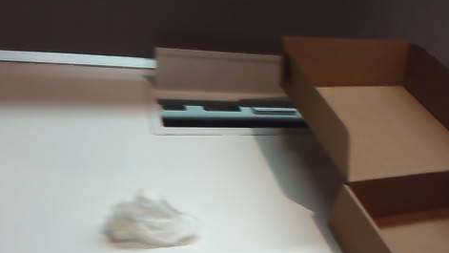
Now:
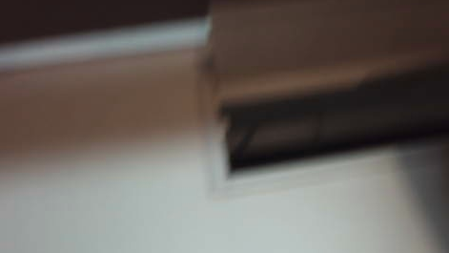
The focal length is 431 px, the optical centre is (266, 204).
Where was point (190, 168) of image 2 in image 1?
[141, 123]
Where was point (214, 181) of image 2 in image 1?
[153, 130]
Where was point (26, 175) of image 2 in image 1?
[47, 115]
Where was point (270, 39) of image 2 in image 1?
[187, 71]
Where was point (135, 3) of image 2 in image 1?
[112, 41]
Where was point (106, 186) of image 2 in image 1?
[94, 125]
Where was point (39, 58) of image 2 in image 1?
[50, 62]
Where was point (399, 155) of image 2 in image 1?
[250, 130]
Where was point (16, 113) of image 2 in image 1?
[38, 86]
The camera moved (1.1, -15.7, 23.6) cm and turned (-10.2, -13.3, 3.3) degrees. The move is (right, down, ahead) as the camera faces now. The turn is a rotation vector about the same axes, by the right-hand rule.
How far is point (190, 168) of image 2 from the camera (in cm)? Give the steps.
Same point in image 1: (141, 123)
Lens distortion: small
Corrected for the turn = (141, 123) rotated by (10.2, 13.3, -3.3) degrees = (234, 49)
Disparity in y = 49 - 168 = -119 px
Pixels from centre = 49 - 204 = -155 px
Depth = (focal length · move down - pixels from centre · move ahead) / disparity = (431 · (-15.7) - (-155) · 23.6) / (-119) = (-6766.7 - (-3658)) / (-119) = -3108.7 / (-119) = 26.1 cm
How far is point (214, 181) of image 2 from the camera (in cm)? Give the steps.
Same point in image 1: (153, 130)
Lens distortion: small
Corrected for the turn = (153, 130) rotated by (10.2, 13.3, -3.3) degrees = (247, 55)
Disparity in y = 55 - 181 = -126 px
Pixels from centre = 55 - 204 = -149 px
Depth = (focal length · move down - pixels from centre · move ahead) / disparity = (431 · (-15.7) - (-149) · 23.6) / (-126) = (-6766.7 - (-3516.4)) / (-126) = -3250.3 / (-126) = 25.8 cm
